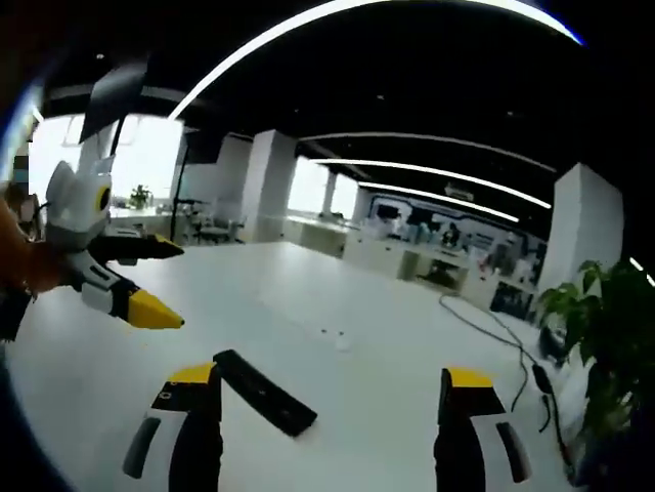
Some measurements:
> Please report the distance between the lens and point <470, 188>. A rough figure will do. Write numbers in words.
Twelve feet
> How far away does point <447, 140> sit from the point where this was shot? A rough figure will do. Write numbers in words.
Ten feet
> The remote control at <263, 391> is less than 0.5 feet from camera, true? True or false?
False
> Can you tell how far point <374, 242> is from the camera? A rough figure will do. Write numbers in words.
Nine feet
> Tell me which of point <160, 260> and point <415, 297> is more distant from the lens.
Point <415, 297>
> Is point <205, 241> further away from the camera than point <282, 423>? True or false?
True
